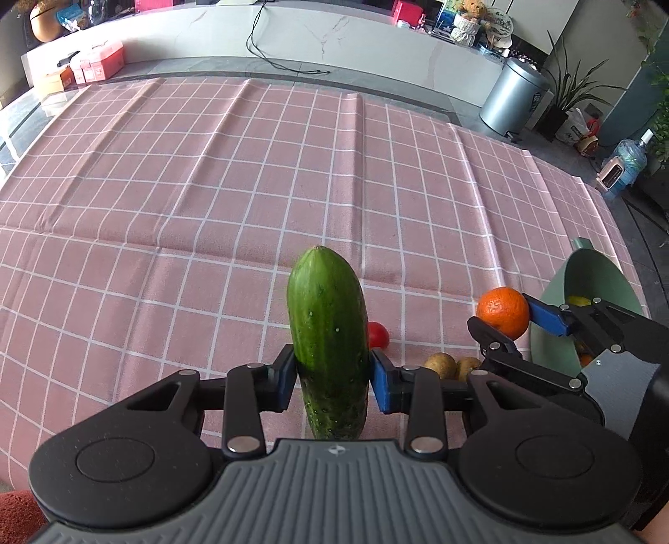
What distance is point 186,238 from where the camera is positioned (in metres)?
0.257

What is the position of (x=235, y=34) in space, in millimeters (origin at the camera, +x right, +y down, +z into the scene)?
(-487, -1189, 1108)

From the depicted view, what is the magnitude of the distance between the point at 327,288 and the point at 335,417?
6.3 centimetres

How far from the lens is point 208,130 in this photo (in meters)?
0.338

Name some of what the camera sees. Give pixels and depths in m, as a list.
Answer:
- cucumber (327, 330): 0.110 m

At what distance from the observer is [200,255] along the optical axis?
0.838ft

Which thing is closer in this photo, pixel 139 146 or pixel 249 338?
pixel 249 338

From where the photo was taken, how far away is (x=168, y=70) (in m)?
1.108

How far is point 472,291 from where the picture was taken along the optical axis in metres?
0.292

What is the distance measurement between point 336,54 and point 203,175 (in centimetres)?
136.9

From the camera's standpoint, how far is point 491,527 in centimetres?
3.5

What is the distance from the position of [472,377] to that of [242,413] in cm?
7.1

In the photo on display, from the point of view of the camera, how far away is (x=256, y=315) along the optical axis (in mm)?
241

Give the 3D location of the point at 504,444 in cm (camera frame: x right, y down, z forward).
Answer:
(3.7, 3.6, 5.4)

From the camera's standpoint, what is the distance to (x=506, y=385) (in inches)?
3.22

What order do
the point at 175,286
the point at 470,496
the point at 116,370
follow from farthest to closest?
the point at 175,286 → the point at 116,370 → the point at 470,496

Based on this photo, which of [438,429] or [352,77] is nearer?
[438,429]

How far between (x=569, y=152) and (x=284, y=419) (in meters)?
2.253
